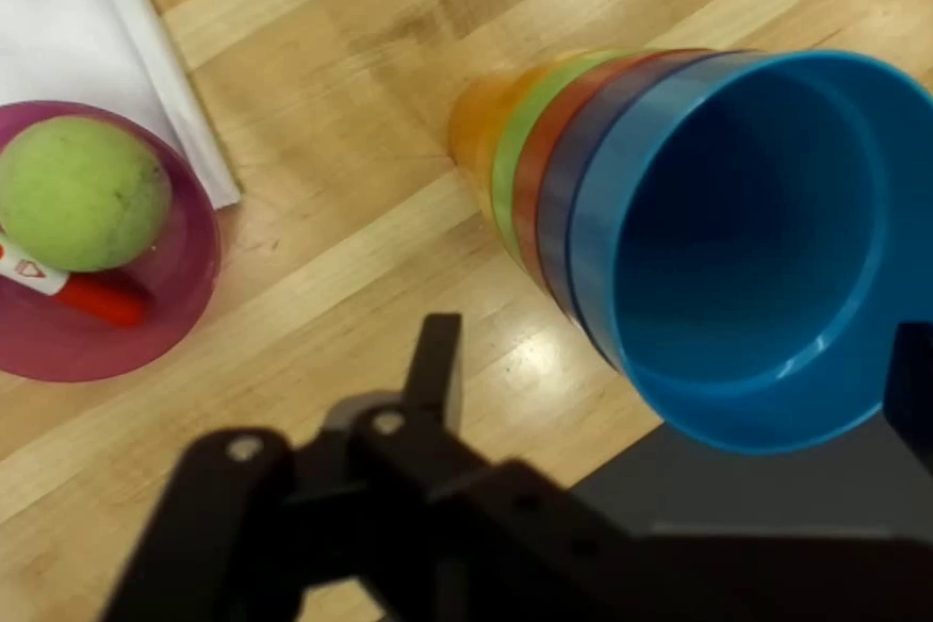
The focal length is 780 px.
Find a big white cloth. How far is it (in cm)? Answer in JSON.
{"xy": [4, 10], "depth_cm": 33.6}
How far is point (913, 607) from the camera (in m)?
0.09
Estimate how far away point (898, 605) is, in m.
0.09
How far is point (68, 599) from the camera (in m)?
0.41
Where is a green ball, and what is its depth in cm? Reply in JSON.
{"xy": [80, 177], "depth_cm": 29.8}
